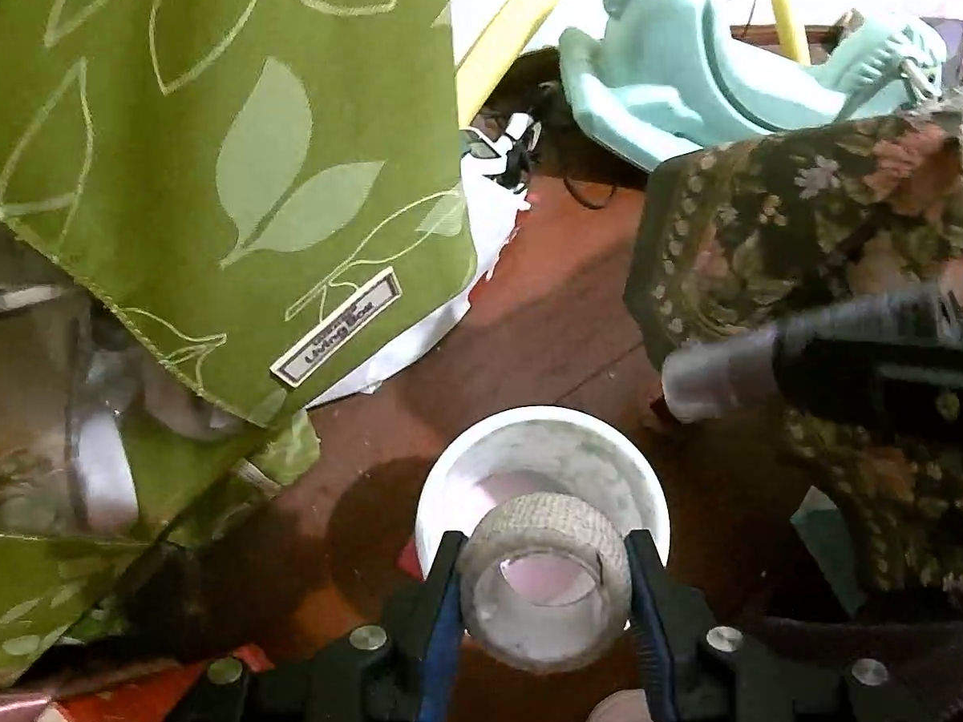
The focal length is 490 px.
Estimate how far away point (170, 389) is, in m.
0.158
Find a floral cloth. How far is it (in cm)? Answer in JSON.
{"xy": [942, 199], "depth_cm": 16.5}
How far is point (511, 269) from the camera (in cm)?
61.7
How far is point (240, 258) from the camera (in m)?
0.110
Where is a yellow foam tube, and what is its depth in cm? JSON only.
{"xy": [795, 37], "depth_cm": 72.2}
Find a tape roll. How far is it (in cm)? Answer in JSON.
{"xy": [550, 536], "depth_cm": 9.6}
